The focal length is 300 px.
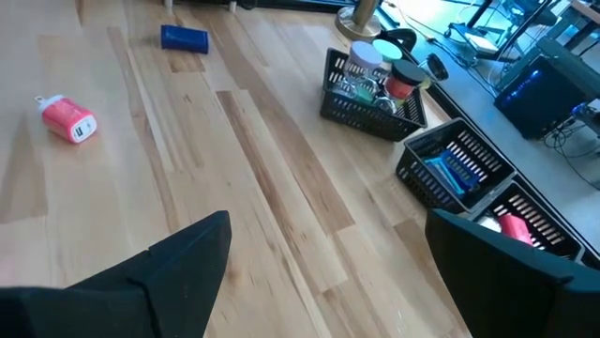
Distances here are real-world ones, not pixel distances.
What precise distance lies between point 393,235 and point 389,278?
0.05 m

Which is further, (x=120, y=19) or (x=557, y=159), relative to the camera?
(x=557, y=159)

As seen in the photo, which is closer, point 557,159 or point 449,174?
point 449,174

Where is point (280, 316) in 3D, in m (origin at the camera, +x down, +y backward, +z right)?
(0.129, -0.261, -0.022)

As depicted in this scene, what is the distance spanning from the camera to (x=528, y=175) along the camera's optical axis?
7.160 ft

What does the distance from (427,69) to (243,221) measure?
1.171 ft

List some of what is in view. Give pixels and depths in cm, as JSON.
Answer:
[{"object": "small blue block", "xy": [183, 38], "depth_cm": 41.6}]

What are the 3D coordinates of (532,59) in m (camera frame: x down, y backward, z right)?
(-0.903, -2.505, 1.891)

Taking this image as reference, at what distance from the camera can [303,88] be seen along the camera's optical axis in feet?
1.53

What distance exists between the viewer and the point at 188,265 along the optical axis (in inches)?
2.92

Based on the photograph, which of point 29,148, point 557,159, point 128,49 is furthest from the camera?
point 557,159

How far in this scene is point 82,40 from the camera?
0.37m

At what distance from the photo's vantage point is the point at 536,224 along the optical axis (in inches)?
15.62

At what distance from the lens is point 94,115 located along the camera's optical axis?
316 millimetres

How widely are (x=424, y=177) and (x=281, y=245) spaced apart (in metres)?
0.20

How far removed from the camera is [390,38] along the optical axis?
2.132 feet

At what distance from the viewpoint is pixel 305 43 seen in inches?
21.63

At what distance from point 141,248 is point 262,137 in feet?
0.60
